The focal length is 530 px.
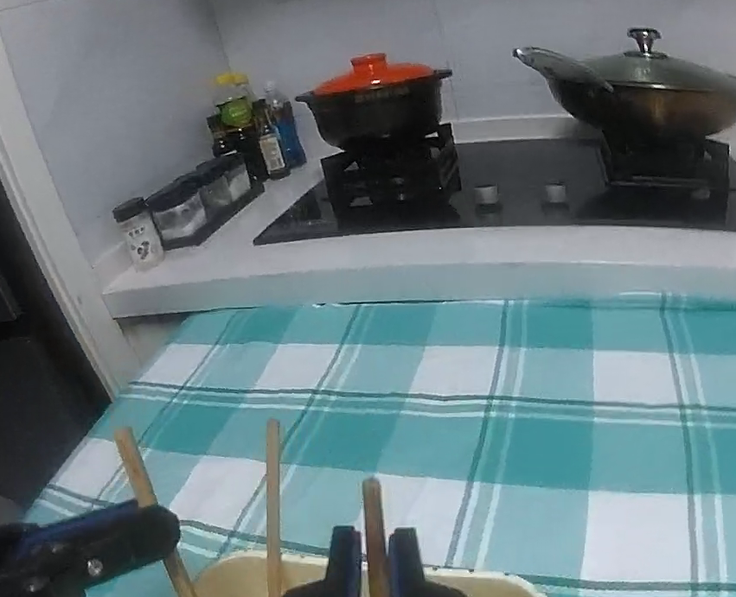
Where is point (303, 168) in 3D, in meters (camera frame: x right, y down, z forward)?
(-0.140, -0.290, 1.142)

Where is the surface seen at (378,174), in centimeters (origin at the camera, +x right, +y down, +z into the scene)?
(1.6, -19.7, 82.3)

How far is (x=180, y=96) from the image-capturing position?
973 mm

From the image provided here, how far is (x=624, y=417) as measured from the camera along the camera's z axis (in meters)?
0.401

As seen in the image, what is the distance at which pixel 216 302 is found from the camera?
717 millimetres

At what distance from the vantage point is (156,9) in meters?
0.891

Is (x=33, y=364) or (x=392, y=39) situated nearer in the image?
(x=33, y=364)

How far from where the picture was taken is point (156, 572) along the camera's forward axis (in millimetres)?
358

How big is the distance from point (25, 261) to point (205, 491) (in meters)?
0.520

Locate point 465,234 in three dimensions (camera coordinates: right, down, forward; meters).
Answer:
(0.118, -0.080, 0.642)

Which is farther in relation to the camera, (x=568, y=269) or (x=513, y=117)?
(x=513, y=117)

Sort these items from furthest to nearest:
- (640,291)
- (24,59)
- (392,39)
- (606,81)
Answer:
(392,39) → (24,59) → (606,81) → (640,291)

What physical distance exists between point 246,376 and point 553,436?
0.336 meters

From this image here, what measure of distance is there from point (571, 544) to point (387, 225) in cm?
48.3

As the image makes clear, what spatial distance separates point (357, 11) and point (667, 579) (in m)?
1.095

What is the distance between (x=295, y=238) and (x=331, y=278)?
135mm

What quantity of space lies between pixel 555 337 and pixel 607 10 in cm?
74.7

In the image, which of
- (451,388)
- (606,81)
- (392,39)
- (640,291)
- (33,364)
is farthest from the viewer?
(392,39)

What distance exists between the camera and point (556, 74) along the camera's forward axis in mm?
509

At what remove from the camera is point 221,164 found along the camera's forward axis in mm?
937

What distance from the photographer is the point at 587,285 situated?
54.1cm

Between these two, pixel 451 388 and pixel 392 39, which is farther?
pixel 392 39

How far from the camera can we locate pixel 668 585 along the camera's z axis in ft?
0.864
